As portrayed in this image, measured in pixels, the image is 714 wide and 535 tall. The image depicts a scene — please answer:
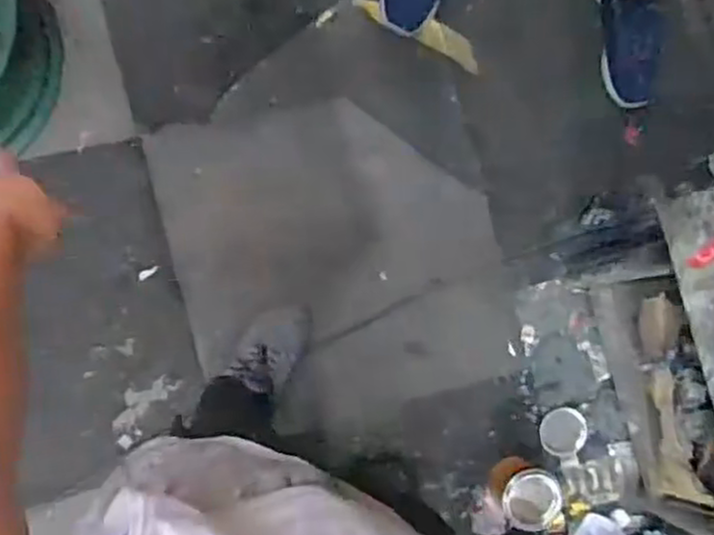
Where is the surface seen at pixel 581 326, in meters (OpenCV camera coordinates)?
(0.457, 0.121, 1.460)

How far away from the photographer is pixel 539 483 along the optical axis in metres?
1.327

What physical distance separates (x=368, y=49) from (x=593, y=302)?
2.247ft

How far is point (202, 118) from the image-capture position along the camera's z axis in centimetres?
148.4

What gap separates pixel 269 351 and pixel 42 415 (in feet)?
1.475

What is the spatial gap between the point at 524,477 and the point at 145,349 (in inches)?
29.85

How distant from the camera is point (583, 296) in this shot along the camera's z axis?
1.440 meters

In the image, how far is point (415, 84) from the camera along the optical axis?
5.109ft

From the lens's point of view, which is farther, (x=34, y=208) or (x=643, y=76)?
(x=643, y=76)

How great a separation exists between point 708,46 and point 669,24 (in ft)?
0.401

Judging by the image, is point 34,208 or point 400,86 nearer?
point 34,208

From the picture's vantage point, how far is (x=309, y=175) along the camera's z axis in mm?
1558

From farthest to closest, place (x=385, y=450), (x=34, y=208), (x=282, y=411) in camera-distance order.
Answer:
(x=385, y=450) > (x=282, y=411) > (x=34, y=208)

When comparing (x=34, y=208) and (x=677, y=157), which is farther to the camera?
(x=677, y=157)

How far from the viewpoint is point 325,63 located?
5.057ft

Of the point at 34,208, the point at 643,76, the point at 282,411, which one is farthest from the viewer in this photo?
the point at 643,76

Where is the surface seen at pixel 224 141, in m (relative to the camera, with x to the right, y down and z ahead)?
(-0.259, -0.246, 1.506)

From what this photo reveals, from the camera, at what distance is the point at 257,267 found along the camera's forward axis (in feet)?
5.026

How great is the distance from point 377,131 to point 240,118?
276 millimetres

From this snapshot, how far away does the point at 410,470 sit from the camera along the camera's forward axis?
1.512m

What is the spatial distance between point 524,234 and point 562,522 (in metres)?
0.591

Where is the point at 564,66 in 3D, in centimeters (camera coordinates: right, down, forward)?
(43.8, -42.1, 155.0)

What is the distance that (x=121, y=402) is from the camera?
1428mm
